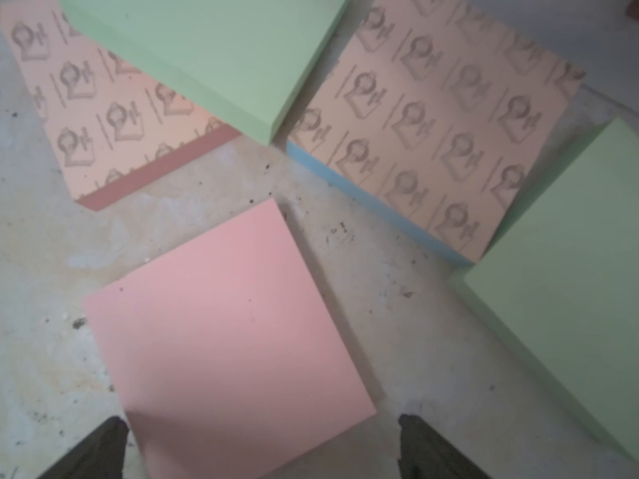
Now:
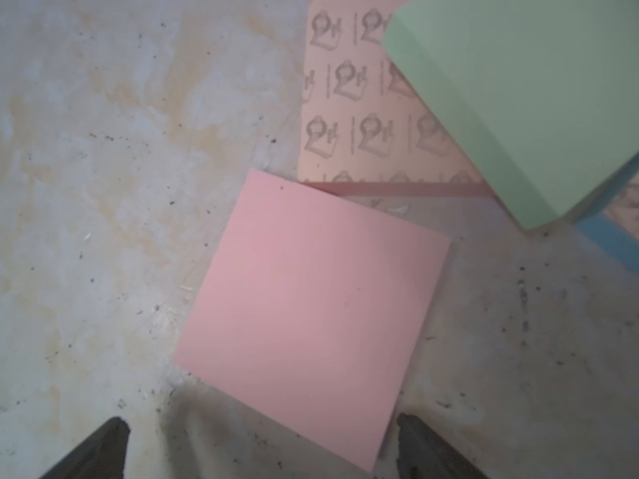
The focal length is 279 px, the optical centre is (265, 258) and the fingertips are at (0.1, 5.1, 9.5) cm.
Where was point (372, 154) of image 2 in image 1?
[130, 140]
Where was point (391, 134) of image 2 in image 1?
[138, 114]
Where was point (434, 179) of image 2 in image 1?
[192, 136]
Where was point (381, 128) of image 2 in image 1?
[126, 113]
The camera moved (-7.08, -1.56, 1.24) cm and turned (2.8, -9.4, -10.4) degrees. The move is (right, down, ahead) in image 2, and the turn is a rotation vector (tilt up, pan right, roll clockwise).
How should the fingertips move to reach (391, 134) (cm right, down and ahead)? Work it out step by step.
Same point in image 1: (138, 114)
Lens distortion: small
With the camera's turn undone = (138, 114) rotated by (-2.8, 9.4, 10.4) degrees = (216, 123)
Disparity in x = 216 - 391 = -175 px
Pixels from centre = 216 - 265 = -49 px
Depth = (focal length · move right - pixels from centre · move ahead) / disparity = (279 · (-7.08) - (-49) · 1.24) / (-175) = (-1975.32 - (-60.76)) / (-175) = -1914.56 / (-175) = 10.9 cm
Right of the camera ≈ 5.0 cm
Down from the camera ≈ -4.6 cm
From the fingertips = (right, down, depth) - fingertips = (5.0, -4.6, 10.9) - (0.1, 5.1, 9.5) = (4.9, -9.7, 1.4) cm
Between the fingers? no
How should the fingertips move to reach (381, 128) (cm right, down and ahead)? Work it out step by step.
Same point in image 1: (126, 113)
Lens distortion: small
With the camera's turn undone = (126, 113) rotated by (-2.8, 9.4, 10.4) degrees = (206, 121)
Disparity in x = 206 - 381 = -175 px
Pixels from centre = 206 - 265 = -59 px
Depth = (focal length · move right - pixels from centre · move ahead) / disparity = (279 · (-7.08) - (-59) · 1.24) / (-175) = (-1975.32 - (-73.16)) / (-175) = -1902.16 / (-175) = 10.9 cm
Right of the camera ≈ 4.5 cm
Down from the camera ≈ -4.7 cm
From the fingertips = (right, down, depth) - fingertips = (4.5, -4.7, 10.9) - (0.1, 5.1, 9.5) = (4.4, -9.8, 1.4) cm
Between the fingers? no
